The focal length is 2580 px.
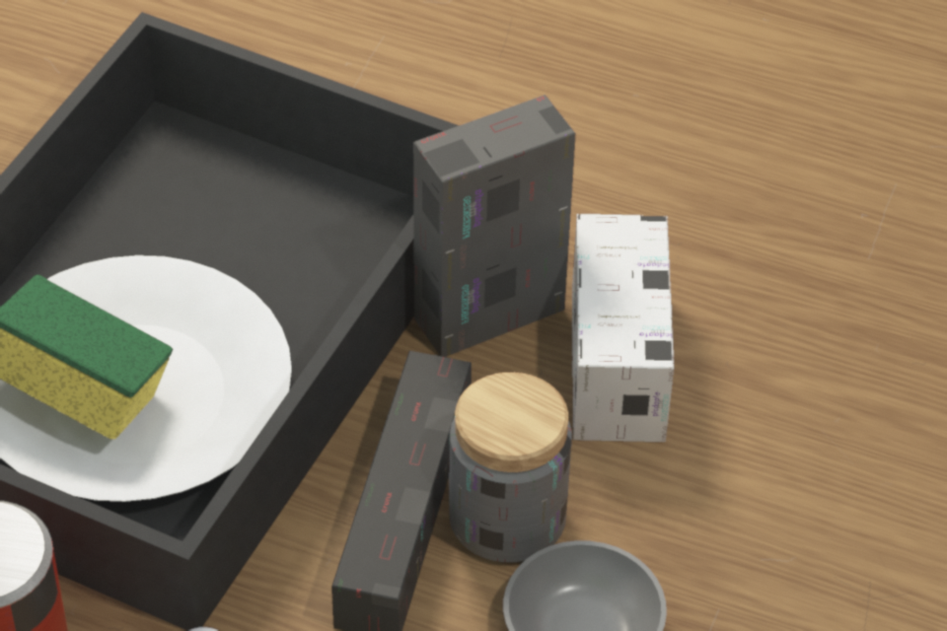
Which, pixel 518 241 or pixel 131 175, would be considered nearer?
pixel 518 241

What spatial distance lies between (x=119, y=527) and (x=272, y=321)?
218 mm

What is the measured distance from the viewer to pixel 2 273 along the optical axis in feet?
5.498

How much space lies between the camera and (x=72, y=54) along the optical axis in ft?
6.002

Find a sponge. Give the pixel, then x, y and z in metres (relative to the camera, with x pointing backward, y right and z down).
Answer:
(78, 357), at (-1.548, -0.237, 0.025)

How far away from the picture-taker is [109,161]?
175.6cm

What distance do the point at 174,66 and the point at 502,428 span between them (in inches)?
16.79

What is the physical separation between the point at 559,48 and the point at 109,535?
555mm

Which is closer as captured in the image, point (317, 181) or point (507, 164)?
point (507, 164)

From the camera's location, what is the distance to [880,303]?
1685 millimetres

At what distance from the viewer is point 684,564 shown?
1545mm

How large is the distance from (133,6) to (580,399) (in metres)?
0.506

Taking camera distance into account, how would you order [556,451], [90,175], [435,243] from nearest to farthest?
[556,451], [435,243], [90,175]

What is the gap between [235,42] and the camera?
6.037 ft

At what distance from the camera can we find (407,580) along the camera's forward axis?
149.4 cm

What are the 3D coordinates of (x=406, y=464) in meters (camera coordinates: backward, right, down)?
(-1.536, -0.040, 0.089)

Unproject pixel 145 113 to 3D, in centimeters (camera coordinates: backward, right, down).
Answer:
(-178.7, -22.7, -14.0)

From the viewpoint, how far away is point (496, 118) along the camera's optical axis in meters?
1.561
